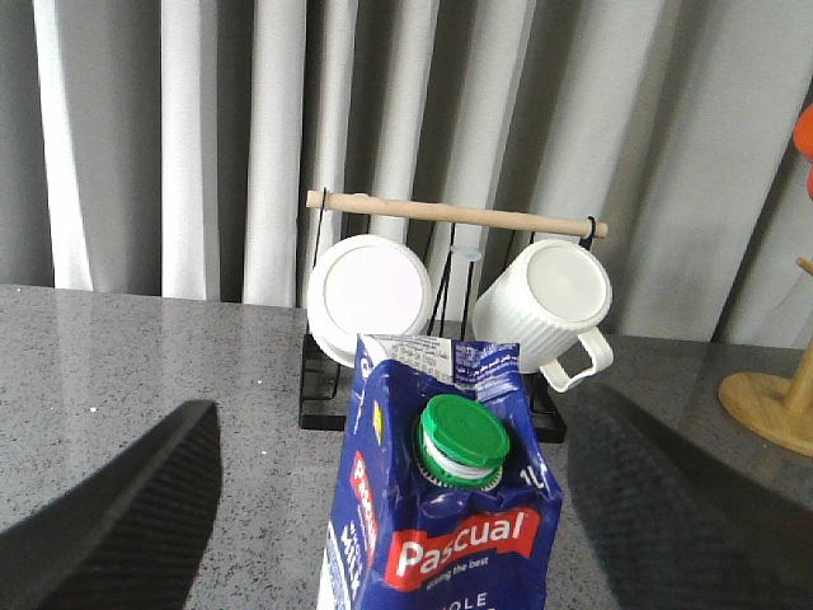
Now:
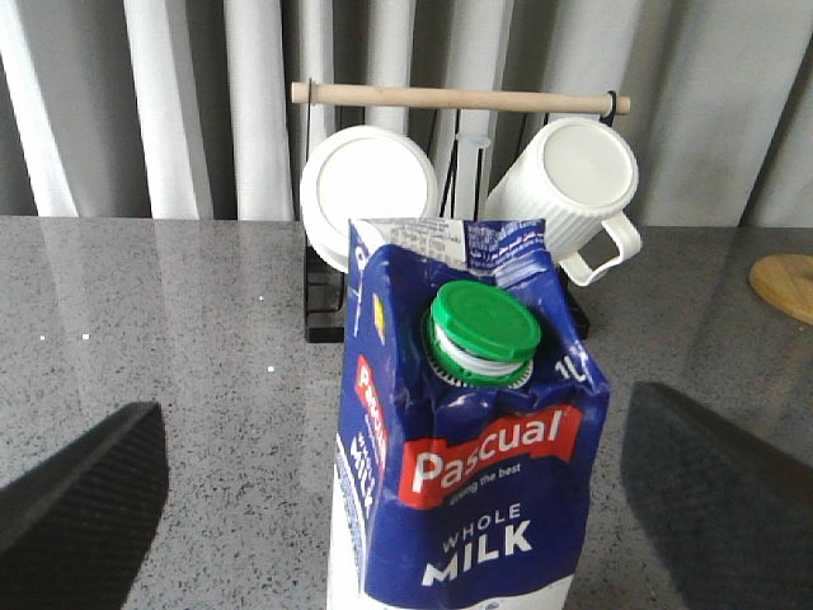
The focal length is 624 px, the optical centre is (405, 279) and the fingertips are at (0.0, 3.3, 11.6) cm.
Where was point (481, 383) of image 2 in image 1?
[458, 485]
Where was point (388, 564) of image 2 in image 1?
out of view
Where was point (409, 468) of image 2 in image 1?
[395, 554]
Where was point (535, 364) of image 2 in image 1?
[504, 470]
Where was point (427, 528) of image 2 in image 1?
[406, 608]
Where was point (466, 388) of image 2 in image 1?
[446, 488]
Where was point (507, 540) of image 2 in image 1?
out of view
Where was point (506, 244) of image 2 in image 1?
[486, 363]
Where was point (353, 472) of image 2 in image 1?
[343, 557]
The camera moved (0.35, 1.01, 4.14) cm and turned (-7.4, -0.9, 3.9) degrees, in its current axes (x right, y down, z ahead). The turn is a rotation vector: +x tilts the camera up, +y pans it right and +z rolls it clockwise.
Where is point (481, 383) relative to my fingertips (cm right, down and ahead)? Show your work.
Same point in image 1: (458, 485)
Lens distortion: small, but there's too little parallax to triangulate reliably
Depth by eye ≈ 16.4 cm
Right of the camera = (x - centre x) * depth / focal length = (481 - 405) * 16.4 / 624 = 2.0 cm
Down from the camera = (y - centre y) * depth / focal length = (383 - 279) * 16.4 / 624 = 2.7 cm
Offset = (right, down, depth) - fingertips = (2.0, 2.7, 16.4) - (0.0, 3.3, 11.6) = (2.0, -0.6, 4.8) cm
Between the fingers? no
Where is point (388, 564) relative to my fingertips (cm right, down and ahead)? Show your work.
Same point in image 1: out of view, so can't triangulate
Depth by eye ≈ 17.6 cm
Right of the camera = (x - centre x) * depth / focal length = (388 - 405) * 17.6 / 624 = -0.5 cm
Down from the camera = (y - centre y) * depth / focal length = (564 - 279) * 17.6 / 624 = 8.0 cm
Offset = (right, down, depth) - fingertips = (-0.5, 8.0, 17.6) - (0.0, 3.3, 11.6) = (-0.5, 4.7, 6.0) cm
Between the fingers? no
